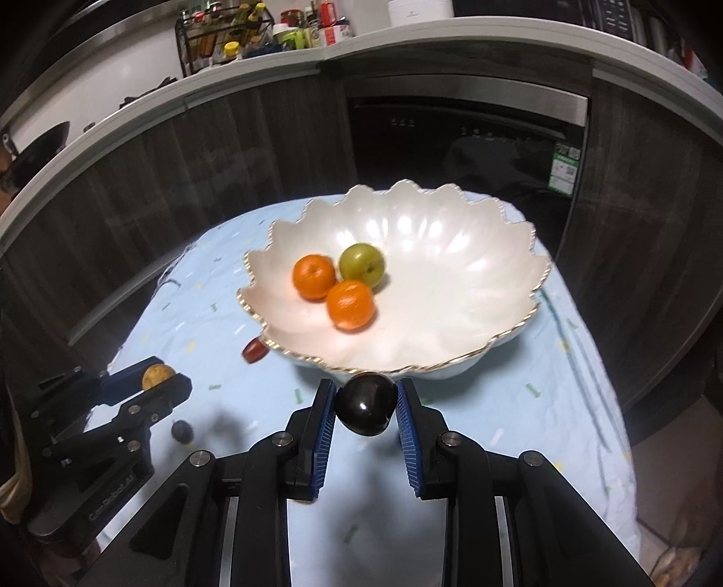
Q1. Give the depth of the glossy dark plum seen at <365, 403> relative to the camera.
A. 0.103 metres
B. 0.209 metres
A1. A

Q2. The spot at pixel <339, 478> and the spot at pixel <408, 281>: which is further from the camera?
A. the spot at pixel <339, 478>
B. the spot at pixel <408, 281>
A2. B

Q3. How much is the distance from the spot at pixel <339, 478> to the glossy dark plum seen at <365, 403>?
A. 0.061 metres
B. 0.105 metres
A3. B

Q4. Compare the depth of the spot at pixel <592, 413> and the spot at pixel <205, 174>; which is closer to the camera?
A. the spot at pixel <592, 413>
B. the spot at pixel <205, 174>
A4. A

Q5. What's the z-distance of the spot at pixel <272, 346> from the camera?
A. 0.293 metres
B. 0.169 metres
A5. B

